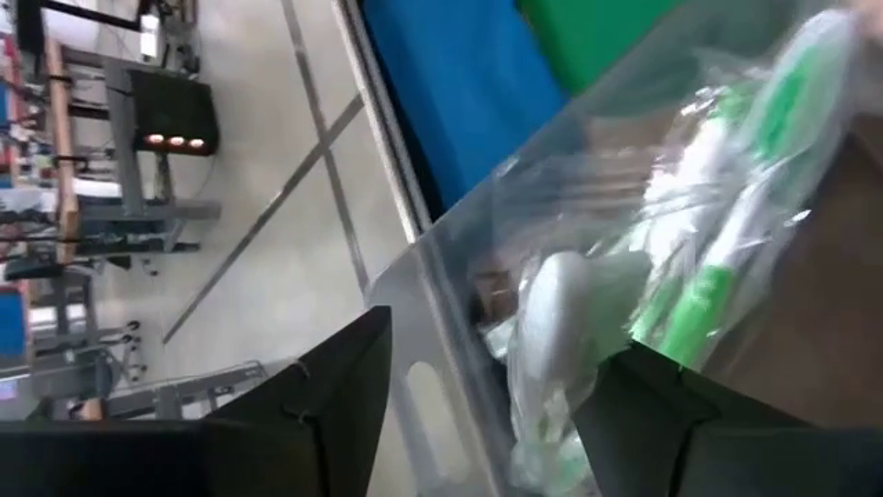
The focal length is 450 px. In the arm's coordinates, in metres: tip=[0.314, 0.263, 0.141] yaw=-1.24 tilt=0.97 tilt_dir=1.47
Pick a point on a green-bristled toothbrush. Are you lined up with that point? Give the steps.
Green-bristled toothbrush: at (795, 108)
Where the gripper would land if lowered vertically: (640, 308)
Error right in the picture ≈ 0.053 m
Error up in the picture ≈ 0.049 m
Picture right, in the arm's axes = (cos(yaw), sin(yaw)) = (cos(-1.24), sin(-1.24)) = (0.325, -0.946)
Picture up, in the arm's axes = (-sin(yaw), cos(yaw)) = (0.946, 0.325)
Move = error right × picture right + error up × picture up = 0.053 × (0.325, -0.946) + 0.049 × (0.946, 0.325) = (0.064, -0.034) m
New position = tip + move = (0.314, 0.263) + (0.064, -0.034) = (0.378, 0.229) m
Length of the move = √(0.064² + (-0.034)²) = 0.072 m
Lined up (within 0.02 m)? 0.072 ≥ 0.02, so no
